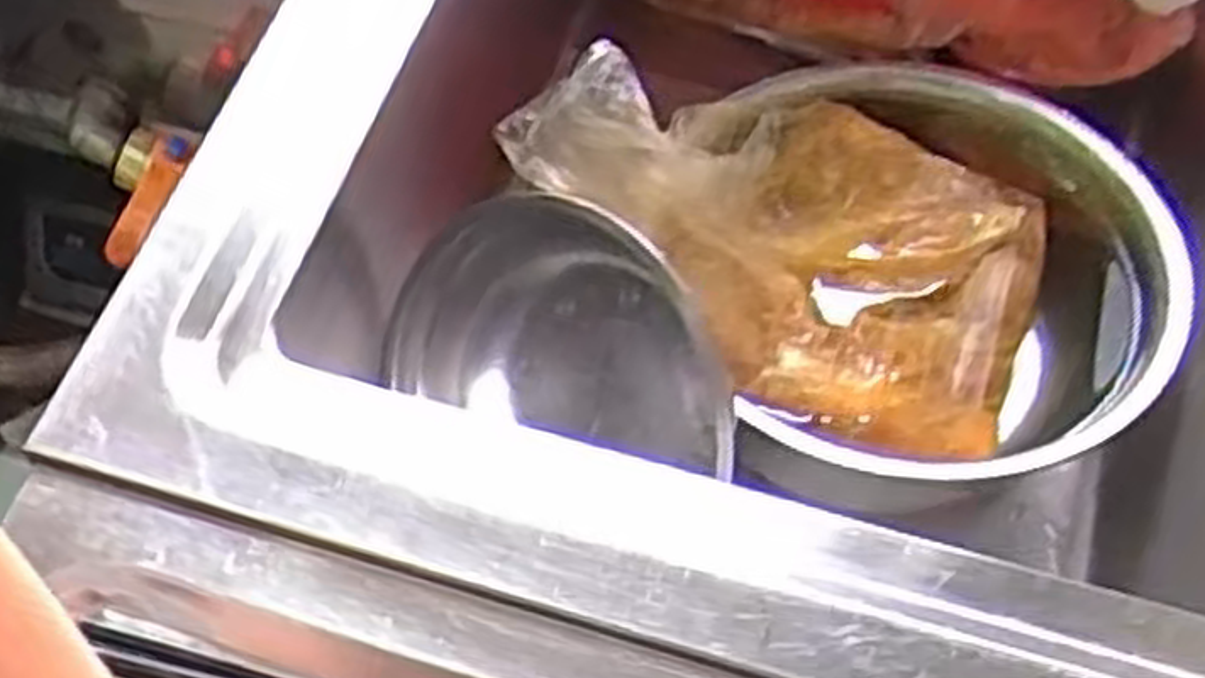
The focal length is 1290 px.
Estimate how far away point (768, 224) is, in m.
0.66
